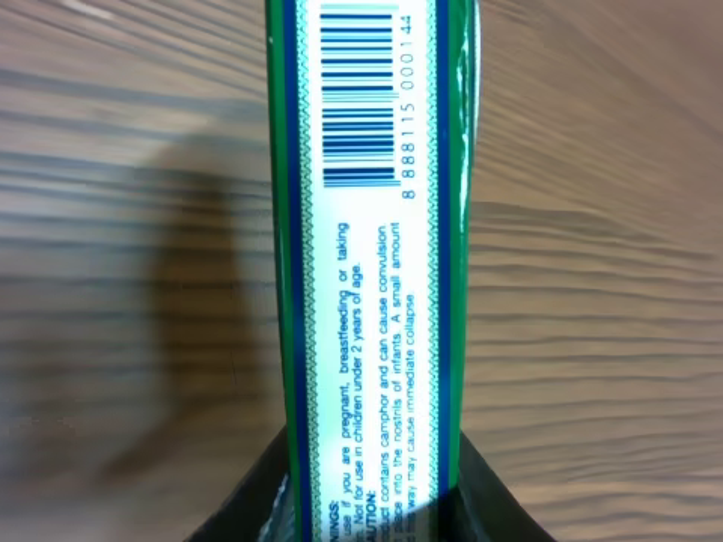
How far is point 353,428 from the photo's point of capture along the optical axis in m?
0.071

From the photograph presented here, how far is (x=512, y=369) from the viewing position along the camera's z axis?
7.58 inches

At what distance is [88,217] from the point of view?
127mm

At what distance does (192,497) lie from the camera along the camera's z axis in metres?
0.130

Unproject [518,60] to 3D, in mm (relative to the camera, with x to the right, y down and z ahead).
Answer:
(72, -95, 219)

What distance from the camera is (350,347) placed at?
69mm

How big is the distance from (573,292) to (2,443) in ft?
0.681

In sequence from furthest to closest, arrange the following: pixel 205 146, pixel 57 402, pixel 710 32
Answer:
pixel 710 32 > pixel 205 146 > pixel 57 402

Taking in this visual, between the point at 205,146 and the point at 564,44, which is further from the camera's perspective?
the point at 564,44

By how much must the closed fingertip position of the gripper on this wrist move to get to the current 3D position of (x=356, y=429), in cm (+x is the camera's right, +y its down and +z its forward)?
(-0.2, -1.1, -2.4)

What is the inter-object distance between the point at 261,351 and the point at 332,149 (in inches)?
3.62

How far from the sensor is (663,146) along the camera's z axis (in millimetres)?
271

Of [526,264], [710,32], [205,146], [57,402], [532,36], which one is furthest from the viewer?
[710,32]

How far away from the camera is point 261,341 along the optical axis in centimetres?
14.5

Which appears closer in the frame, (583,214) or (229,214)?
(229,214)

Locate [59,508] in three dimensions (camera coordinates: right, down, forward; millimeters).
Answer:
(-71, 56, 116)

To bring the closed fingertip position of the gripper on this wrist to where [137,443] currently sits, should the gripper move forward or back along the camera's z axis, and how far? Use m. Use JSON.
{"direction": "forward", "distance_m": 0.031}

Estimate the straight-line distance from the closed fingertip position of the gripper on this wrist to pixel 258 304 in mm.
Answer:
65

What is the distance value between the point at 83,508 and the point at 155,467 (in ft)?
0.057

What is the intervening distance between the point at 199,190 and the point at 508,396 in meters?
0.135

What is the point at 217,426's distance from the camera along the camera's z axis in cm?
13.6

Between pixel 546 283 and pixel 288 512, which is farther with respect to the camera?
pixel 546 283

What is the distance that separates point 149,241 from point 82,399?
43 millimetres

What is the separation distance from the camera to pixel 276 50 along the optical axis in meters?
0.064

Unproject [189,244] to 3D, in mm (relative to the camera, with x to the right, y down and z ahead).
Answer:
(-48, -7, 138)

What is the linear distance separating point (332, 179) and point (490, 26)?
0.607ft

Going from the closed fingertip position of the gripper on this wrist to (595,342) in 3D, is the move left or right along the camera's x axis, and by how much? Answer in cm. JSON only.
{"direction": "right", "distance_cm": 10.5}
